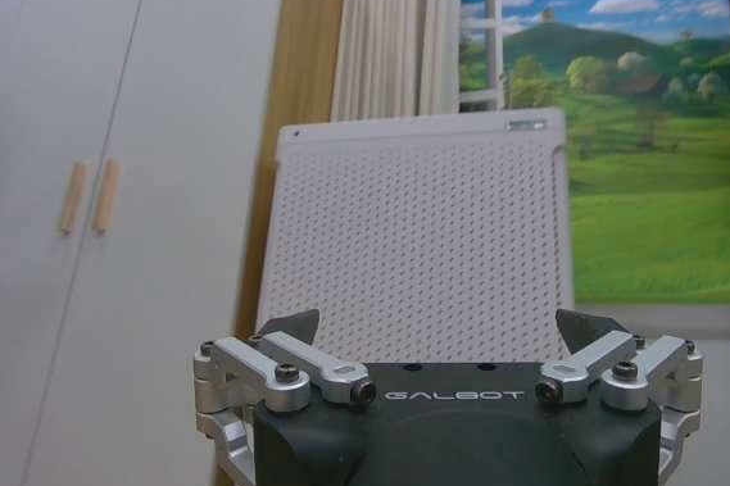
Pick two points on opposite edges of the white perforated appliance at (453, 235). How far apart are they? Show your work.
True size ~ 54.4 cm
Edge pixels: (270, 235), (568, 235)
Size in pixels = 568 - 270 = 298 px
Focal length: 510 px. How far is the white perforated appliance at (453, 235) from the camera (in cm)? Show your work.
Distance from the camera = focal length * true size / size in pixels = 510 * 54.4 / 298 = 93.1 cm
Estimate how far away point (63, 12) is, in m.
1.340
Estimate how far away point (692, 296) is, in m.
1.236
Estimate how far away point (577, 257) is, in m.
1.325
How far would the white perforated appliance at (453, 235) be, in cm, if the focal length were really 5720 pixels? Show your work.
Distance from the camera = focal length * true size / size in pixels = 5720 * 54.4 / 298 = 1044.2 cm
